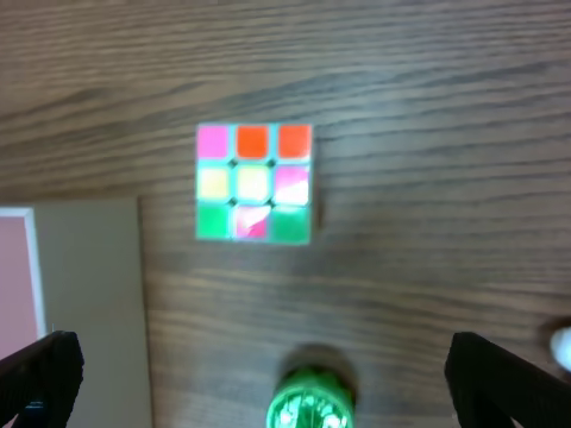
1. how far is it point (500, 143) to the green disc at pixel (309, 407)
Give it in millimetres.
178 millimetres
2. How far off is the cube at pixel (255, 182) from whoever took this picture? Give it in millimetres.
178 millimetres
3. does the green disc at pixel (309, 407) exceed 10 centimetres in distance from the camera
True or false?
True
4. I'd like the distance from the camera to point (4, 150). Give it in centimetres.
26.1 centimetres
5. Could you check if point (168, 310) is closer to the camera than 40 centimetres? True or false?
True
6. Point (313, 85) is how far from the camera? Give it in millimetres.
224 millimetres
